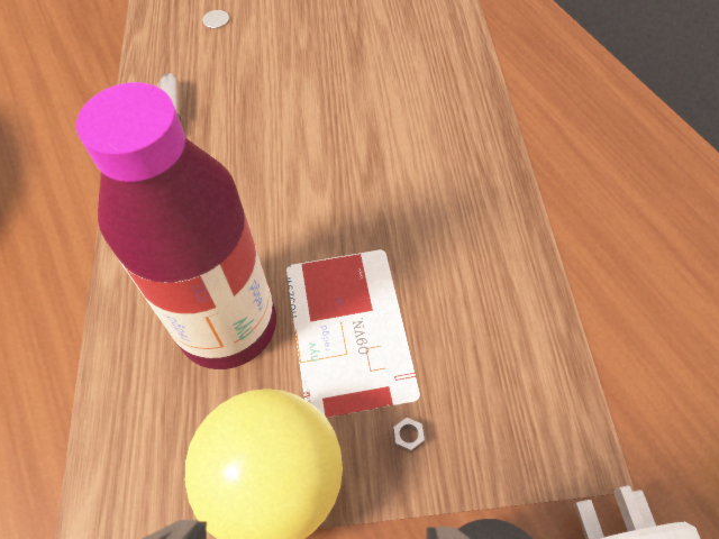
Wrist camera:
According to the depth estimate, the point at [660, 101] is 15 in from the camera.
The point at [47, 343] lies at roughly 12 in from the camera.
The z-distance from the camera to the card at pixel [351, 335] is 12 in.
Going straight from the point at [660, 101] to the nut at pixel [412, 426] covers 10 in.
